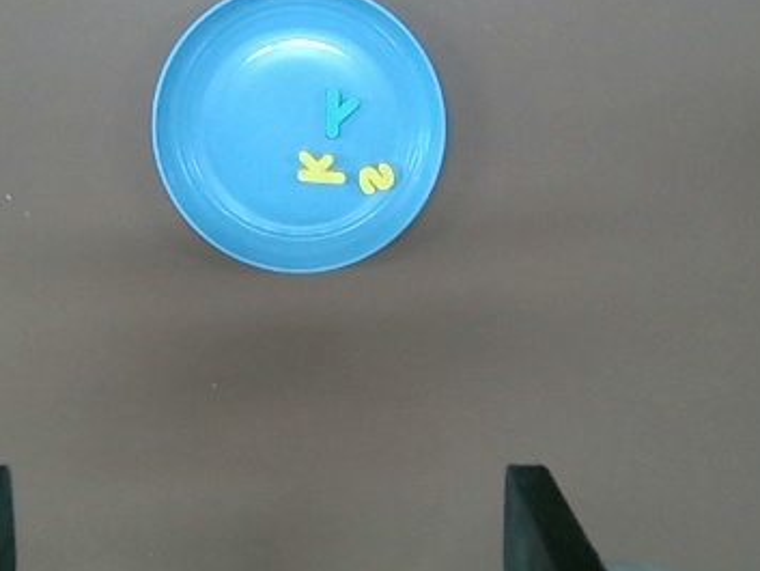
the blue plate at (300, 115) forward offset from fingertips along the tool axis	42.0 cm
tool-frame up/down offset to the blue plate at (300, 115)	up 6.3 cm
